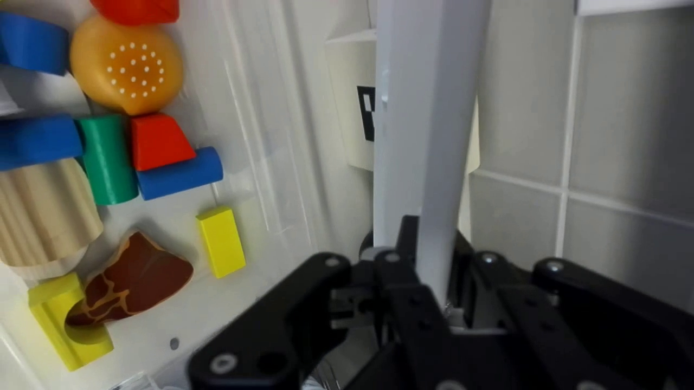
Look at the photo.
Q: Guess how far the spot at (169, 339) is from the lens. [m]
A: 0.363 m.
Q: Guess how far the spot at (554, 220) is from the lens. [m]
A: 0.382 m.
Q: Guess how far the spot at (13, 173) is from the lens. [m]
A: 0.255 m.
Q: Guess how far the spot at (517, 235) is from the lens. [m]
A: 0.422 m.
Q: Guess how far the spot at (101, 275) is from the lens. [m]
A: 0.299 m.
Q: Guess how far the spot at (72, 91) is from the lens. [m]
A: 0.271 m.
